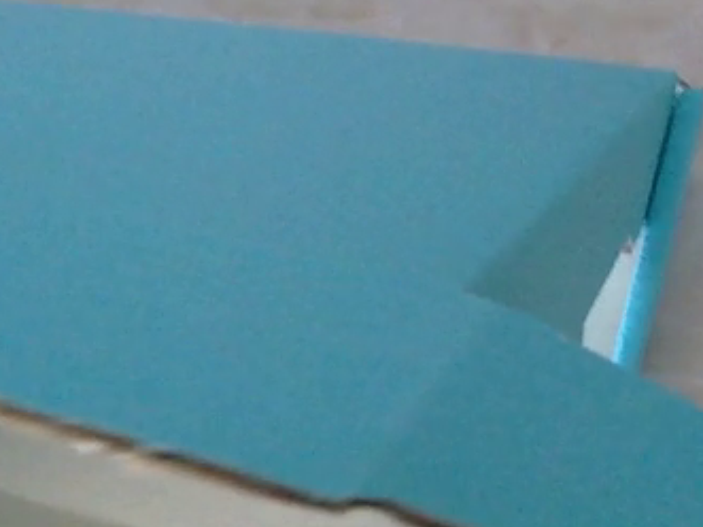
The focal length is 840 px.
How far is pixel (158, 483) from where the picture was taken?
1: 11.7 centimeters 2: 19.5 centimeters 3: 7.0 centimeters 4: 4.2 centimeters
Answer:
2: 19.5 centimeters
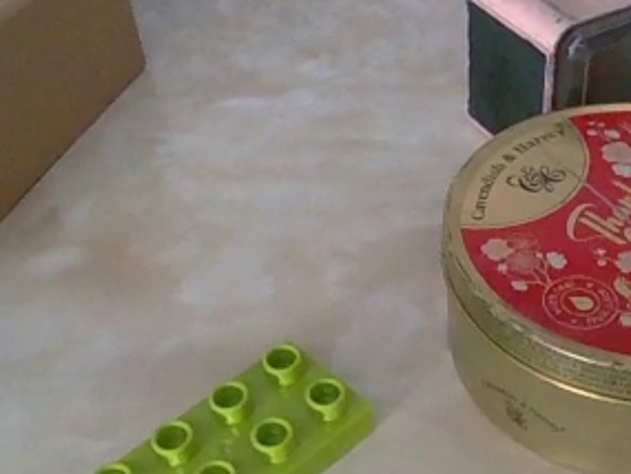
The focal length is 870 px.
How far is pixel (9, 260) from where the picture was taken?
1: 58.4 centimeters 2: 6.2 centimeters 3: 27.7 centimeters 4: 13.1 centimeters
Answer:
3: 27.7 centimeters
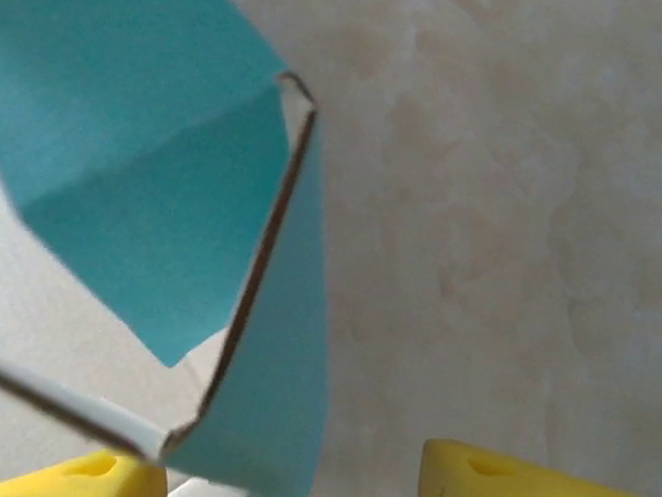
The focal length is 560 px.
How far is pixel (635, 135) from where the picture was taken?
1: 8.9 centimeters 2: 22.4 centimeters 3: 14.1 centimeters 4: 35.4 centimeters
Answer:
2: 22.4 centimeters
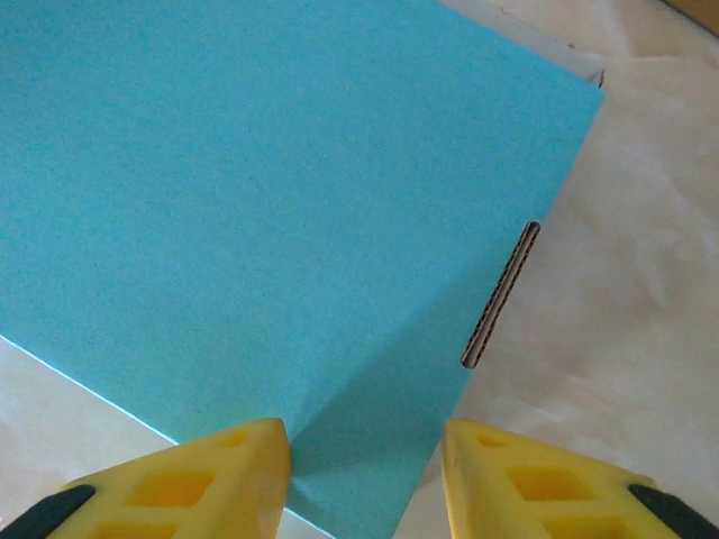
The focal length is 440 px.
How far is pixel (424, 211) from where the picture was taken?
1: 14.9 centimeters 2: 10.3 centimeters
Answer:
2: 10.3 centimeters
